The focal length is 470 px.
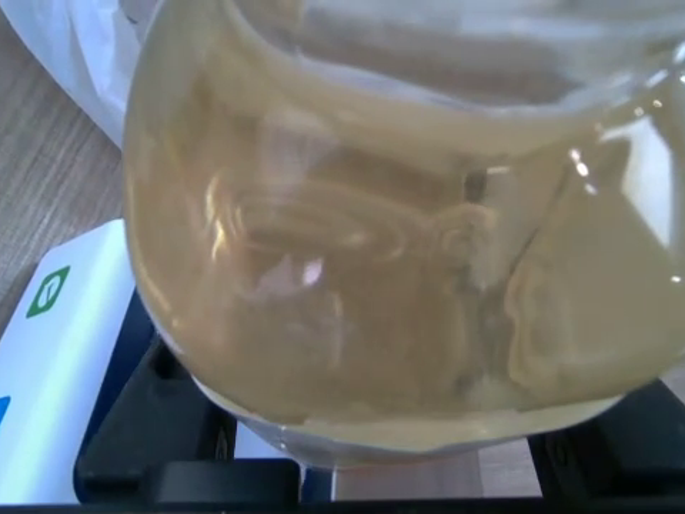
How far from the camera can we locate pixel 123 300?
0.452ft

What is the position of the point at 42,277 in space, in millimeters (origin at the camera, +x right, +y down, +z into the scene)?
(-105, 7, 160)

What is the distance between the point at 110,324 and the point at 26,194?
3.41 inches

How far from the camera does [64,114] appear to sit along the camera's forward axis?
0.670ft

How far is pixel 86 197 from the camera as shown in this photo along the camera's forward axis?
7.89 inches

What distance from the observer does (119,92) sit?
0.183 metres

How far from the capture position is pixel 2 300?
0.159 m

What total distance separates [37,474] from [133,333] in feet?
0.136

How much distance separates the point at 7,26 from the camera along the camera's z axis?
0.641ft

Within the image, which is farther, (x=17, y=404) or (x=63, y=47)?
(x=63, y=47)

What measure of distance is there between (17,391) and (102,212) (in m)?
0.100

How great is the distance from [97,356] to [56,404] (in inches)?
0.60

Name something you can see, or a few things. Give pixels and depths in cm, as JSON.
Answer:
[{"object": "scanner", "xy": [42, 356], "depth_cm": 13.0}]

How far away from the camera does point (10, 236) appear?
0.169m

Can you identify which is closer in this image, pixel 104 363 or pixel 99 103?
pixel 104 363

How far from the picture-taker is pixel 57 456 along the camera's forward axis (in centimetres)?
10.9

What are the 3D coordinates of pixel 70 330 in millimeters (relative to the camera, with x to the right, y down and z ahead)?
(-78, 21, 131)
